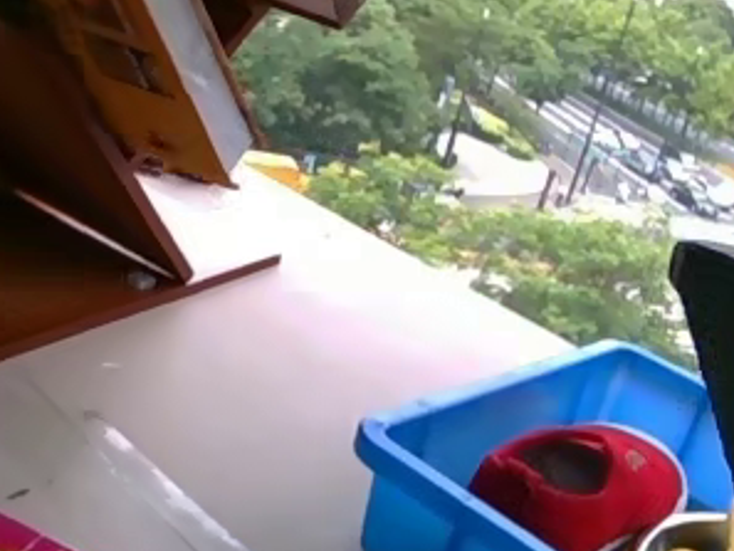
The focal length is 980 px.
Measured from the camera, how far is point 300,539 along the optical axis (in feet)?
1.40

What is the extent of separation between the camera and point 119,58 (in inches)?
16.78

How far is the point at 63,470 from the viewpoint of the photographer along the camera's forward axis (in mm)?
423

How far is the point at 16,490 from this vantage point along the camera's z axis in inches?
15.91

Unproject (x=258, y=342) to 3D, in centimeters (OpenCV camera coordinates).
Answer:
(-6.6, 3.9, 58.7)

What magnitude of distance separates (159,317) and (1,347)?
0.12m

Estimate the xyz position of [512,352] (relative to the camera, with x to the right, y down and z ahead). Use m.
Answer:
(0.098, 0.051, 0.705)

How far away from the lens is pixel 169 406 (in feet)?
1.60

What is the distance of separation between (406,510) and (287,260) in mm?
341

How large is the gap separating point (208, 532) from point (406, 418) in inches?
3.72

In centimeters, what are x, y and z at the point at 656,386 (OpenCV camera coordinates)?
(15.4, 5.9, 56.3)

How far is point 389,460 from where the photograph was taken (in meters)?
0.40

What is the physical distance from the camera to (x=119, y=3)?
1.254ft

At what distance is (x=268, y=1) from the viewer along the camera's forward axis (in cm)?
54.2

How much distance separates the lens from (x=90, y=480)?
0.42m

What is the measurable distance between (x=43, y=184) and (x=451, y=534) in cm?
35.7
